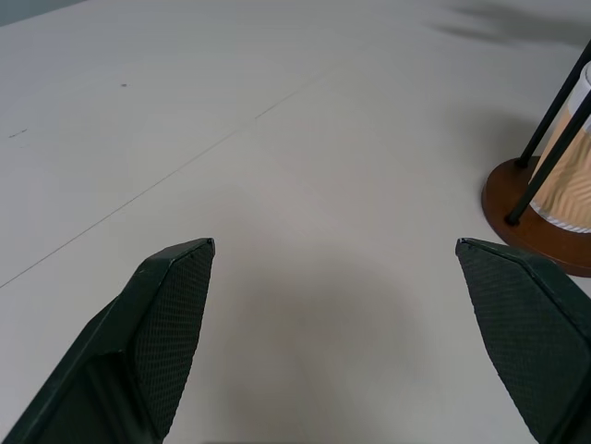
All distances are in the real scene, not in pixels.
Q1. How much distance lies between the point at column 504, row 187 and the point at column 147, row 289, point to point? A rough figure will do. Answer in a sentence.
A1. The real-world distance between the point at column 504, row 187 and the point at column 147, row 289 is approximately 252 mm.

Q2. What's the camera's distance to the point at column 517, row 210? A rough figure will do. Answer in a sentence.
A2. The estimated depth of the point at column 517, row 210 from the camera is 220 mm.

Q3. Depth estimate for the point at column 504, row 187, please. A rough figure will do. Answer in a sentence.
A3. Looking through the camera, the point at column 504, row 187 is about 249 mm away.

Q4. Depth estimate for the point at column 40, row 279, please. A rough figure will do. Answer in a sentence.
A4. The point at column 40, row 279 lies at roughly 222 mm from the camera.

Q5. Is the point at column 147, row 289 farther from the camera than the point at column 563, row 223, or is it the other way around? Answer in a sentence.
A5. Between the point at column 563, row 223 and the point at column 147, row 289, the one that lies farther from the camera is the point at column 563, row 223.

